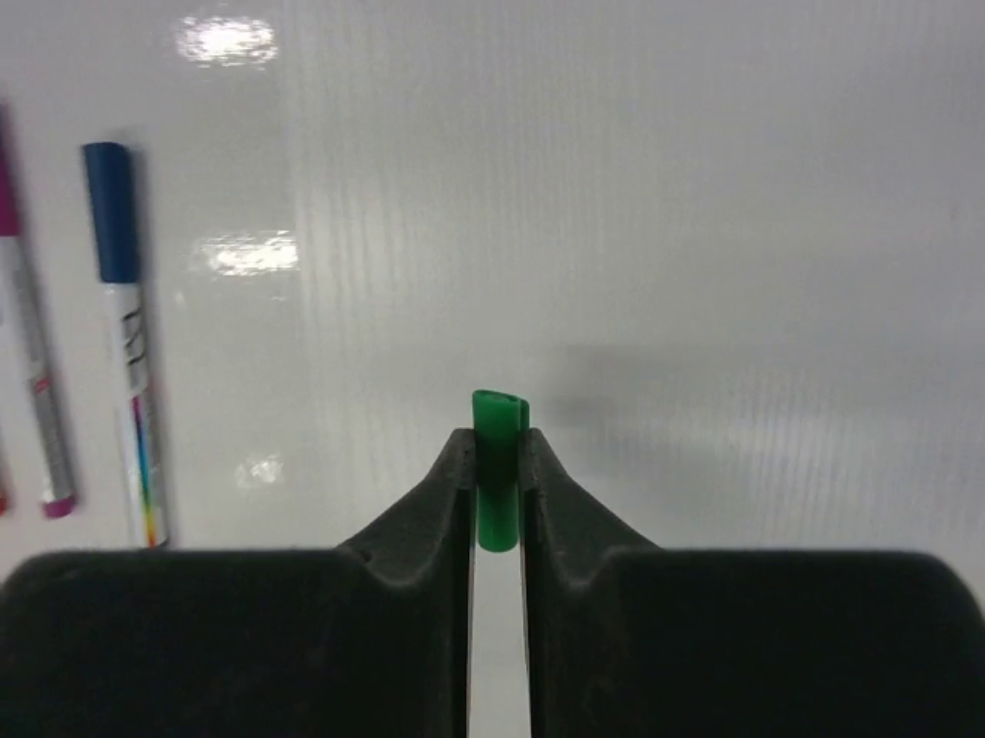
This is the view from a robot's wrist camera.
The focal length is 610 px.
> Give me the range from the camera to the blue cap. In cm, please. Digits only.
17.8
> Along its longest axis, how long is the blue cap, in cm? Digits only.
4.1
